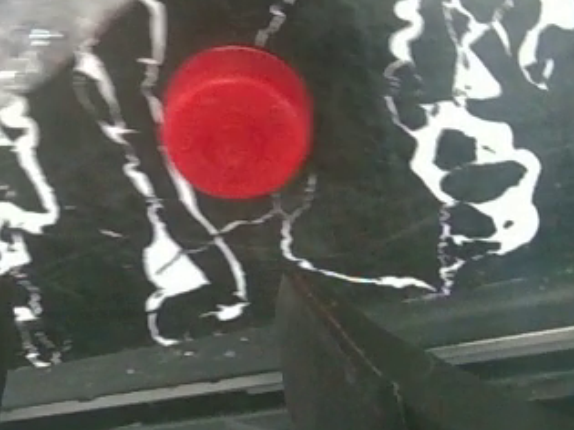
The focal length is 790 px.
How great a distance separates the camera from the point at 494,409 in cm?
8.7

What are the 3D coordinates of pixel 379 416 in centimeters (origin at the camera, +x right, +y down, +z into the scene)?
(1.0, 2.2, 8.8)

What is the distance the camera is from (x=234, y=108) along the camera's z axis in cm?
16.3

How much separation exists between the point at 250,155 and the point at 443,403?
0.300 feet

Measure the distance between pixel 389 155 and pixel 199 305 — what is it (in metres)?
0.064

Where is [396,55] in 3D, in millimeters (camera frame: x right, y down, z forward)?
(22, -33, 168)

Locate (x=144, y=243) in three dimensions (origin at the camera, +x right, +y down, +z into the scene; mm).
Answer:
(-36, 7, 195)

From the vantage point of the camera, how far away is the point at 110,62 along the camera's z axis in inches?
6.55

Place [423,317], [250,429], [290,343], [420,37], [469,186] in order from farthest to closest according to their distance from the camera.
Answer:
[250,429], [423,317], [469,186], [420,37], [290,343]

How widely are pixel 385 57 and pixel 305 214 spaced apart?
4.3 centimetres

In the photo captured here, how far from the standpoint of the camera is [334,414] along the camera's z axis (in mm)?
109

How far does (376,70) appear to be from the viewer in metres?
0.169

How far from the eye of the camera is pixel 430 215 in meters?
0.191

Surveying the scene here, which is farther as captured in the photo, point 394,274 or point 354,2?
point 394,274

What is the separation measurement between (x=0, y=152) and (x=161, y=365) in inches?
3.10

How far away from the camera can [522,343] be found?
0.714ft

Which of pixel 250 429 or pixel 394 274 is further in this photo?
pixel 250 429

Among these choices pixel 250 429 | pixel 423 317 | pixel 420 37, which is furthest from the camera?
pixel 250 429

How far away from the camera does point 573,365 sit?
0.222 metres

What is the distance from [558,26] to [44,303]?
5.49 inches

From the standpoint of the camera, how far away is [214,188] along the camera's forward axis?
0.174 meters

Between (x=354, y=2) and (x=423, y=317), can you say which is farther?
(x=423, y=317)

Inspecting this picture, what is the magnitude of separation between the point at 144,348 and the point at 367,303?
0.205 feet
